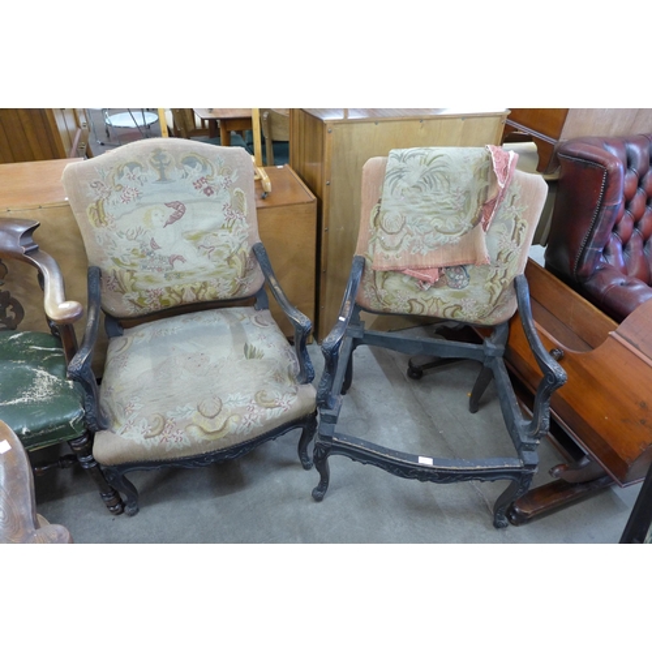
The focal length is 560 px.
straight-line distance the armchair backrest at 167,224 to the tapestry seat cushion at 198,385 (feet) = 1.7
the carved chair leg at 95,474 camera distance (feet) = 5.7
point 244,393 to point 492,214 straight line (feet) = 3.1
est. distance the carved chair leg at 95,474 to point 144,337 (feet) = 1.5
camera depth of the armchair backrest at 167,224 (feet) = 5.8
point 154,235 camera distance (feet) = 5.8
